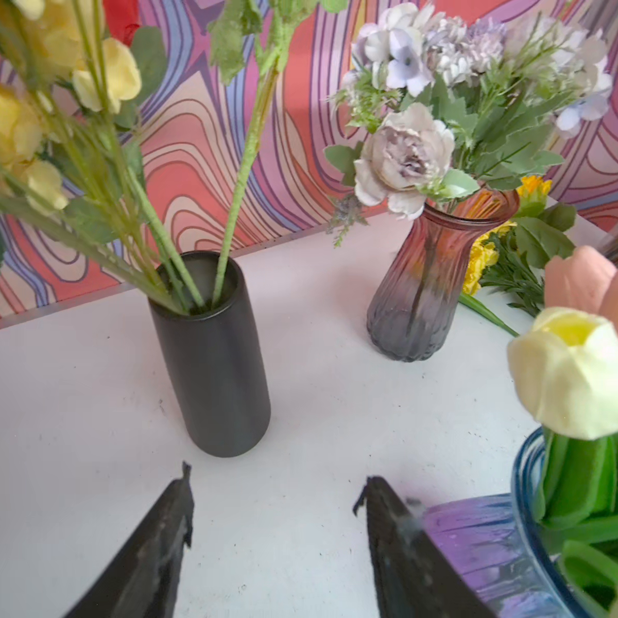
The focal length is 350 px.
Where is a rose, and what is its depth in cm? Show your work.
Location: (405, 159)
Opposite edges: (367, 138), (437, 181)
Span in the image = √((437 − 367)² + (181 − 138)²) = 82 px
Actual span ≈ 5.2 cm
Distance = focal length × actual span ÷ span in the image = 350 × 5.2 ÷ 82 = 22.2 cm
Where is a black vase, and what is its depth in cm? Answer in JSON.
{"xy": [209, 344], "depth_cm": 24.7}
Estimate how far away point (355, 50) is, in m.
0.261
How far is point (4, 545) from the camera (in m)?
0.332
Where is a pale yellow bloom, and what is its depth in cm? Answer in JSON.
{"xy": [0, 123], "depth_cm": 16.4}
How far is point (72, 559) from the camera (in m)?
0.324
